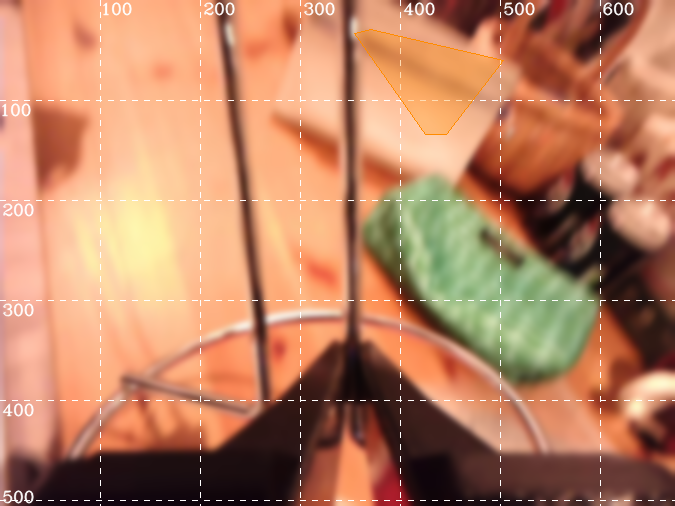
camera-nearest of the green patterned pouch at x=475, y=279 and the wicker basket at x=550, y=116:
the green patterned pouch
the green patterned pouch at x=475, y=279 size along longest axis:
21.3 centimeters
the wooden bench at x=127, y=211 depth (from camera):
38.2 centimeters
